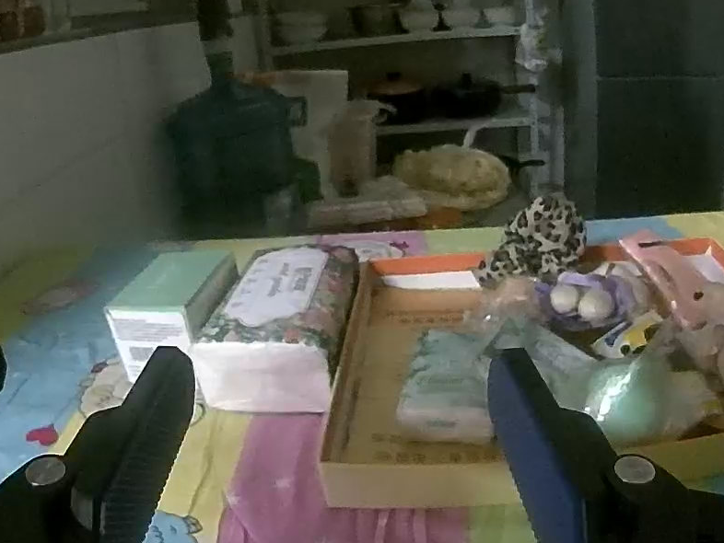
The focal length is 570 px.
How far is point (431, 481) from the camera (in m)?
0.238
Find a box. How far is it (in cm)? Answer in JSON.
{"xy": [170, 299], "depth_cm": 34.8}
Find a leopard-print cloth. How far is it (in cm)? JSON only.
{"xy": [543, 236], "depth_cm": 37.0}
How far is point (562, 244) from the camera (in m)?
0.367
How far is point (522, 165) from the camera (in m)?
2.121
